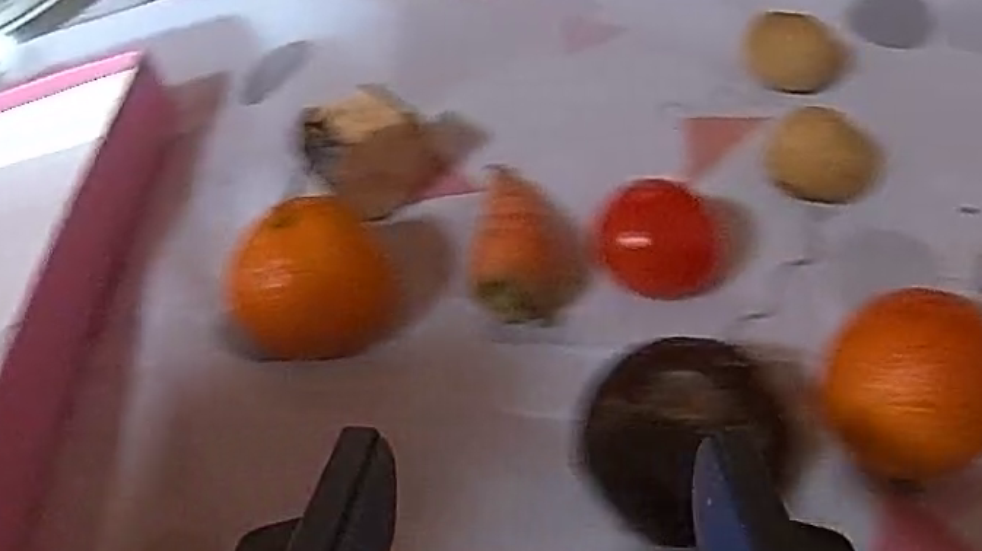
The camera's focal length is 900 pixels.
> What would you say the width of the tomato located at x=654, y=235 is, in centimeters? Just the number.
3.0
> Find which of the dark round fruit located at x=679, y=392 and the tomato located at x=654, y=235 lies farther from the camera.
tomato
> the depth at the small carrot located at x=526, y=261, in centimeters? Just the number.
21.4
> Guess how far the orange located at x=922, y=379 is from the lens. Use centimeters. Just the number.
15.5
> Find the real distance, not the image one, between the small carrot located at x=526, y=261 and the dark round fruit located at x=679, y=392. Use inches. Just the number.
2.2
